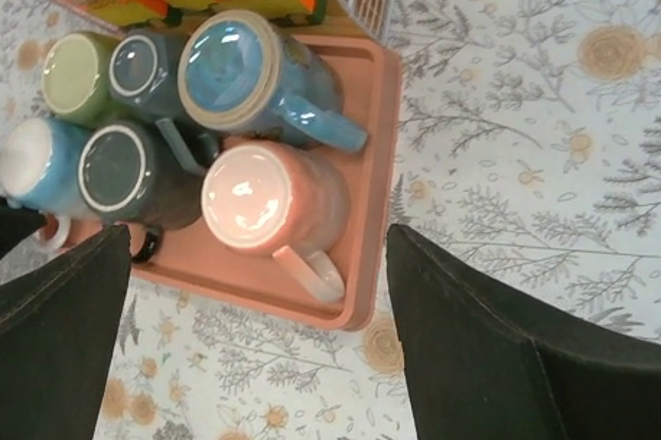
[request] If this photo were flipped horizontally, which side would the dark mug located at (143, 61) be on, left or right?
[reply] right
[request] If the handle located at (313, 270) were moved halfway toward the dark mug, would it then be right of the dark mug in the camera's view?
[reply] yes
